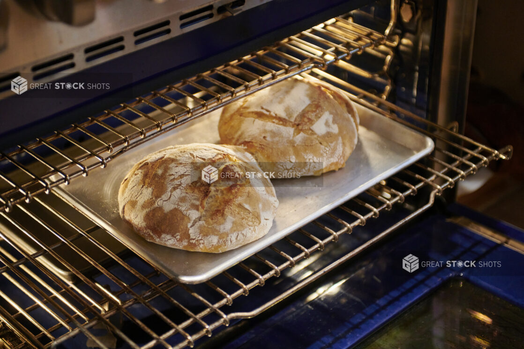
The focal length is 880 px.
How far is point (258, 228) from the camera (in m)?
1.28
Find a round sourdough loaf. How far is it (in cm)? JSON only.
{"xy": [195, 200], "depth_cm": 125.8}
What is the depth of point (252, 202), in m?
1.28
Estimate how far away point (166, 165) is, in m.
1.30
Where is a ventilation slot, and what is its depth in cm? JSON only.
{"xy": [52, 66], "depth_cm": 97.1}
